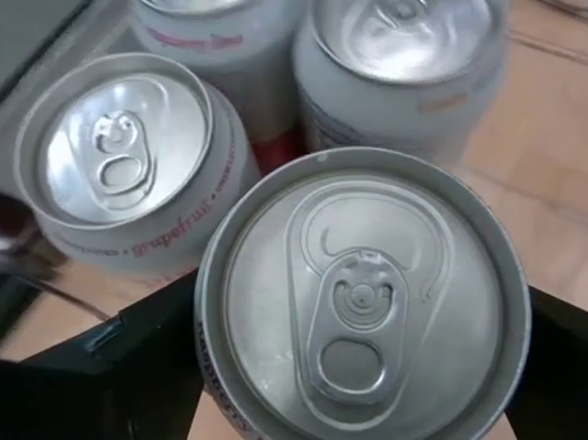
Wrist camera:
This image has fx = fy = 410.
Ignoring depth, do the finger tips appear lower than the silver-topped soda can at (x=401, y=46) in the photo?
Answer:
Yes.
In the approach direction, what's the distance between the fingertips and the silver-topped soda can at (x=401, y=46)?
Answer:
2.4 centimetres.
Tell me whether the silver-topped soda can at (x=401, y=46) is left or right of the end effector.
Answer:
Right.
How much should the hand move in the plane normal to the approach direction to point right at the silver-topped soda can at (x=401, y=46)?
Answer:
Right by 1.9 centimetres, then up by 6.0 centimetres.
